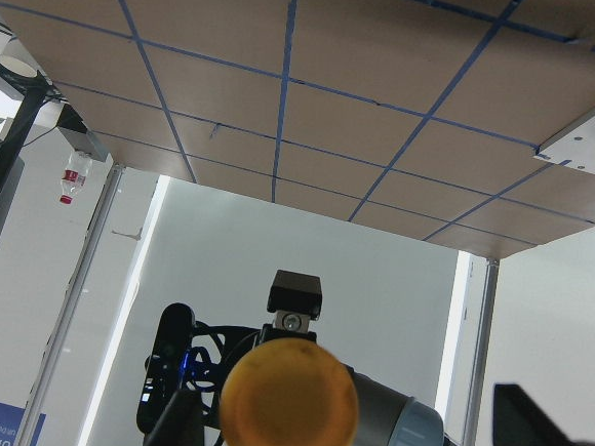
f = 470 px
distance camera point (176, 42)
(in centimeters) Roughly is fine. Reply in plain English.
=> It's about 73 cm away.
is point (181, 196) more distant from the lens than point (459, 34)
Answer yes or no.
=> Yes.
Which of these two is further from the camera: point (444, 265), point (195, 153)? Reply in plain English.
=> My answer is point (444, 265).
which one closer to camera, point (489, 185) or point (93, 144)? Reply in plain English.
=> point (489, 185)
